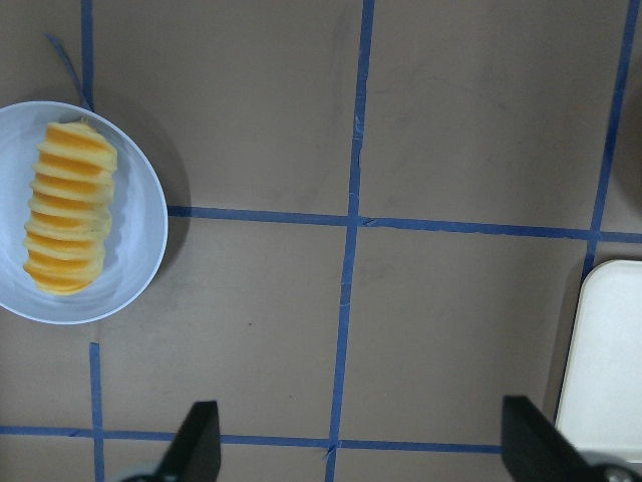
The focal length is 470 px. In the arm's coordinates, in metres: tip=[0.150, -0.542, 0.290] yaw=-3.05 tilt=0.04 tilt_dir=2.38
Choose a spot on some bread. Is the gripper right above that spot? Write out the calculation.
Bread: at (67, 228)
Where the gripper would land: (327, 256)
Offset right in the image ≈ -0.221 m
Offset up in the image ≈ 0.039 m
Image right, in the arm's axes = (cos(yaw), sin(yaw)) = (cos(-3.05), sin(-3.05)) = (-0.996, -0.091)
Image up, in the arm's axes = (-sin(yaw), cos(yaw)) = (0.091, -0.996)
Move = offset right · image right + offset up · image up = -0.221 · (-0.996, -0.091) + 0.039 · (0.091, -0.996) = (0.224, -0.019) m
Goal = tip + move = (0.150, -0.542) + (0.224, -0.019) = (0.374, -0.561) m
Distance to move = √(0.224² + (-0.019)²) = 0.225 m
Lined up (within 0.02 m)? 0.225 ≥ 0.02, so no
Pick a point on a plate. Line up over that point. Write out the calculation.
Plate: at (136, 240)
Where the gripper would land: (327, 256)
Offset right in the image ≈ -0.180 m
Offset up in the image ≈ 0.022 m
Image right, in the arm's axes = (cos(yaw), sin(yaw)) = (cos(-3.05), sin(-3.05)) = (-0.996, -0.091)
Image up, in the arm's axes = (-sin(yaw), cos(yaw)) = (0.091, -0.996)
Move = offset right · image right + offset up · image up = -0.180 · (-0.996, -0.091) + 0.022 · (0.091, -0.996) = (0.181, -0.006) m
Goal = tip + move = (0.150, -0.542) + (0.181, -0.006) = (0.331, -0.548) m
Distance to move = √(0.181² + (-0.006)²) = 0.181 m
Lined up already (within 0.02 m)? 0.181 ≥ 0.02, so no
